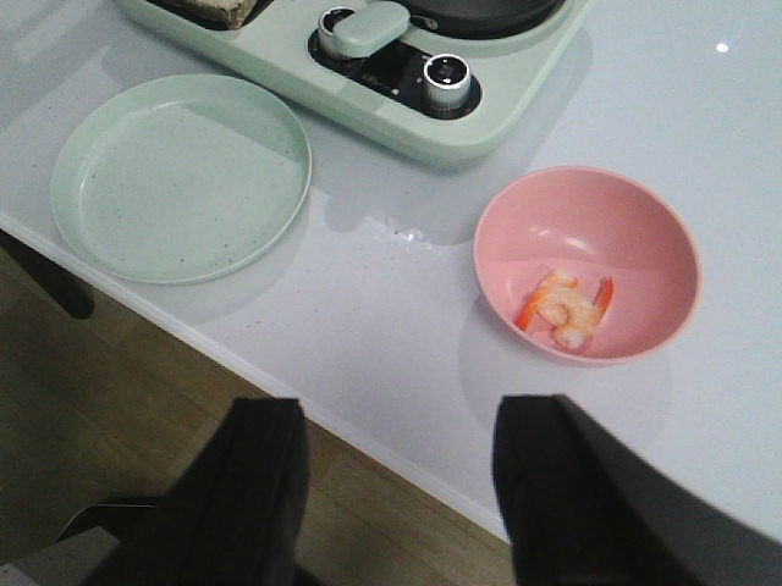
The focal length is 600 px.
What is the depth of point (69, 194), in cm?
43.9
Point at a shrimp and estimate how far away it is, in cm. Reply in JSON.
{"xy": [574, 316], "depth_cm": 38.6}
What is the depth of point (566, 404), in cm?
10.5
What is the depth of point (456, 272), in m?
0.426
